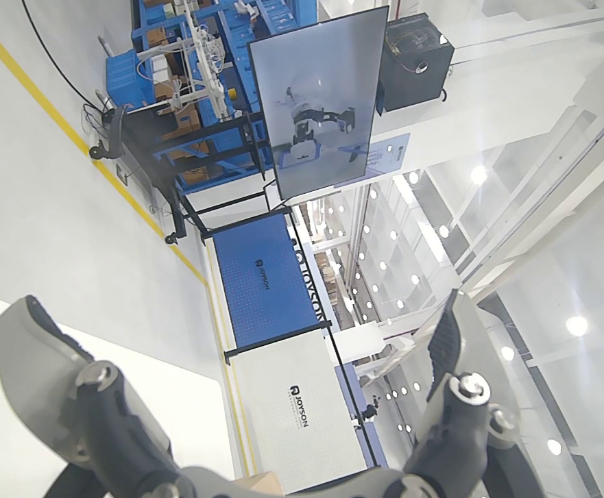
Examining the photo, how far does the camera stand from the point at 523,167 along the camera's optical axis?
4.181m

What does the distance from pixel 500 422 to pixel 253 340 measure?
3536 millimetres

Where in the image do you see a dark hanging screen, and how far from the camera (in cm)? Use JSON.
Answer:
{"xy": [318, 97], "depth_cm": 239.3}

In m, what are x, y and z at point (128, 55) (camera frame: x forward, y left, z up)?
(2.671, 1.394, 1.564)

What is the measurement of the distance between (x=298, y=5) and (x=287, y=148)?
2553mm

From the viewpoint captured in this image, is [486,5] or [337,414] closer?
[337,414]

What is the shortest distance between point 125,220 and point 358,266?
5.044m

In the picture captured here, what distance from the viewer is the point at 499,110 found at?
3.643m

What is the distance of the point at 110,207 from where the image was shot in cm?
194.8

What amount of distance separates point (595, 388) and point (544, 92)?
145.14 inches

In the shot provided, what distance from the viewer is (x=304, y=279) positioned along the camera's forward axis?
3.695m

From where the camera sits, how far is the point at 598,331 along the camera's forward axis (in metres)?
3.957

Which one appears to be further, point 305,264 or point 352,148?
point 305,264

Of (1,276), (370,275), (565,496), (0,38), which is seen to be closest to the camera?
(1,276)

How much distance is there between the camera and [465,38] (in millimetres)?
3600

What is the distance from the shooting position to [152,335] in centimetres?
194.2

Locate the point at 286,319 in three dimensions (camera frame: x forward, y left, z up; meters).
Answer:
(3.483, 0.169, -0.758)

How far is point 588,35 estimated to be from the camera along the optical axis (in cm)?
344.2
